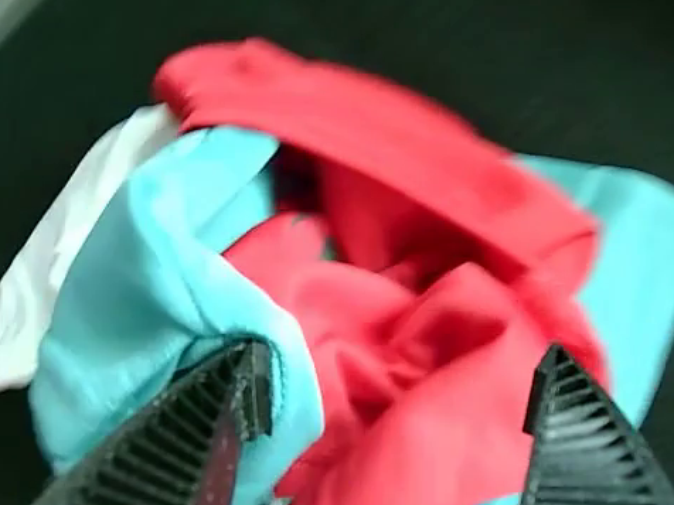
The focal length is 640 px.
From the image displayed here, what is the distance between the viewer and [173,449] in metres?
0.10

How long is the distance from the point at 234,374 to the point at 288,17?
26.4 cm

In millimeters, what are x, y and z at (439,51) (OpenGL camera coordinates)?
(51, 100, -326)

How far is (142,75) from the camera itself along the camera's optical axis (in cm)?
34.4

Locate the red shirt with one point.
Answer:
(422, 221)

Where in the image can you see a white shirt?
(64, 262)

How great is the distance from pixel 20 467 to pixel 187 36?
0.24 metres

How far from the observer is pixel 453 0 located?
330 millimetres

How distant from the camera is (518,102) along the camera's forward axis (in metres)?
0.32

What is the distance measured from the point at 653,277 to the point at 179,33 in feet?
0.86

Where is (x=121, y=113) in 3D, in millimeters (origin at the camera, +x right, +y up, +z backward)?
(-114, 73, -341)

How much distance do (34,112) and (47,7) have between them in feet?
0.20

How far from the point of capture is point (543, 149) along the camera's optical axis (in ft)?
1.02

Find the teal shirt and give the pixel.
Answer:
(153, 263)

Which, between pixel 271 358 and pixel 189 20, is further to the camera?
pixel 189 20

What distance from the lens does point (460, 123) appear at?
1.044 feet

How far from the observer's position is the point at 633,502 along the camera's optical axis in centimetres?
8.7

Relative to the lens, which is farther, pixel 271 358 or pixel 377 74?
pixel 377 74

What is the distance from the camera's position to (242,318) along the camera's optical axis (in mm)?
130
